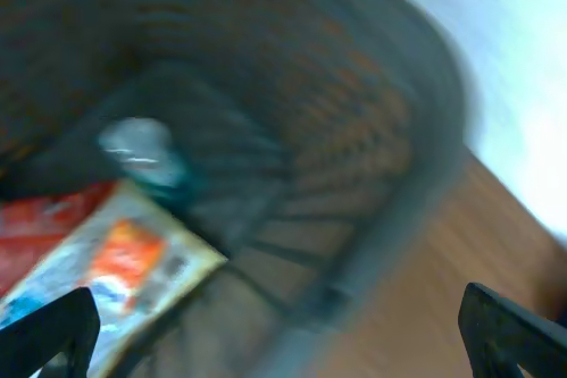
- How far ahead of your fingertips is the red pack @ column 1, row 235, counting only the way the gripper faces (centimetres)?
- 20.4 cm
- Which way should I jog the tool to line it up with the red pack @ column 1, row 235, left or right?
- left
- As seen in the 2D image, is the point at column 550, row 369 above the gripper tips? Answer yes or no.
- no
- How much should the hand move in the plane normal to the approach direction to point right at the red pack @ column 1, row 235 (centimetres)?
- 25.6 cm left, 12.4 cm down
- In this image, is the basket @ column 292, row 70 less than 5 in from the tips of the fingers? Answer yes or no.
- no
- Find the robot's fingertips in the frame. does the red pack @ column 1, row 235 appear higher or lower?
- higher
